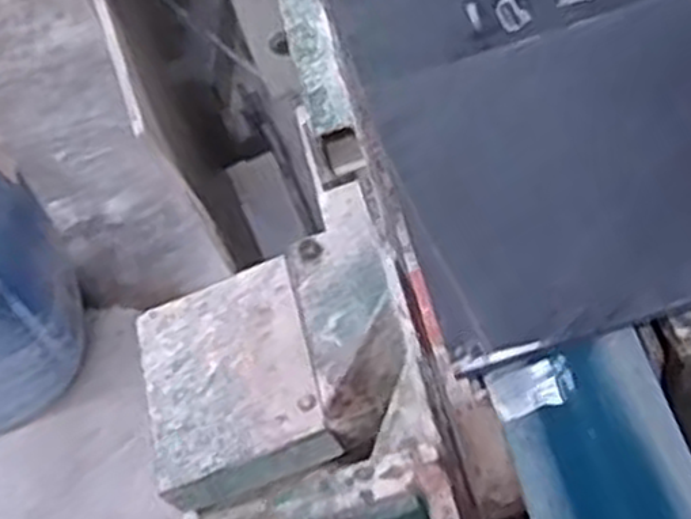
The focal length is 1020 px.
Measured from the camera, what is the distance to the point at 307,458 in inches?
47.36

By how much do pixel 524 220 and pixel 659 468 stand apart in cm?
21.8

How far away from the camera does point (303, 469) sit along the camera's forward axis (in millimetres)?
1214

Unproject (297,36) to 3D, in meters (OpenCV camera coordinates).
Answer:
(-0.043, -0.213, 0.998)

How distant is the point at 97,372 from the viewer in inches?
70.45

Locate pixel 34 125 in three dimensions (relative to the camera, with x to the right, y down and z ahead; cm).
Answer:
(-63.5, -27.1, 215.8)

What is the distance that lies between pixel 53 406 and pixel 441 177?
1132mm

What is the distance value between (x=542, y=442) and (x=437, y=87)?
338mm

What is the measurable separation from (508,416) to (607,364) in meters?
0.08

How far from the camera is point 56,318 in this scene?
1658 mm

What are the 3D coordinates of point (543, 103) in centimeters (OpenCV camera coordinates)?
(16.4, -12.6, 83.3)

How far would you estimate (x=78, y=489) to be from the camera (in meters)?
1.64

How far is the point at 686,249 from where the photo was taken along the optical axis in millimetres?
740

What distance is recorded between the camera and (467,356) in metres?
0.74

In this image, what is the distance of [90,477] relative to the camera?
164.8cm

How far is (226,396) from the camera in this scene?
1238 millimetres

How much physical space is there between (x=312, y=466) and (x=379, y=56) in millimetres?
518
